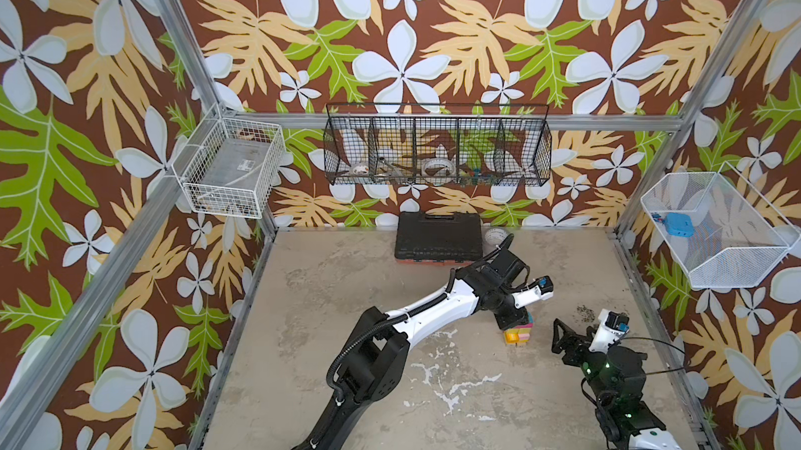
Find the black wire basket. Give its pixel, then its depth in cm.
(374, 143), 98.8 cm
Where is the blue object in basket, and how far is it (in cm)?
(680, 225), 87.4 cm
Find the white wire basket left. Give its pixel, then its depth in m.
(230, 166), 0.877 m
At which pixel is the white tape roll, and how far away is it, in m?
(436, 167), 1.008 m
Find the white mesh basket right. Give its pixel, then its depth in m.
(723, 233), 0.829 m
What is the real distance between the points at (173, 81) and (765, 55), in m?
1.235
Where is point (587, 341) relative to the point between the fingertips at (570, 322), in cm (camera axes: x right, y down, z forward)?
-0.5, 2.3, -10.1
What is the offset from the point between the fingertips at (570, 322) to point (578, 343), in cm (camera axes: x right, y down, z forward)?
-2.4, 2.6, -10.2
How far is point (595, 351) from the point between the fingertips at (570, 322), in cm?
11.0
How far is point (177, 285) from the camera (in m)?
0.800
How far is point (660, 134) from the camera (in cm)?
99.8
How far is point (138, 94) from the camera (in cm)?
69.6
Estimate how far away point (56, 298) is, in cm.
53.0
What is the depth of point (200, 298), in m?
0.878
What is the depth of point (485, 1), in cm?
75.3
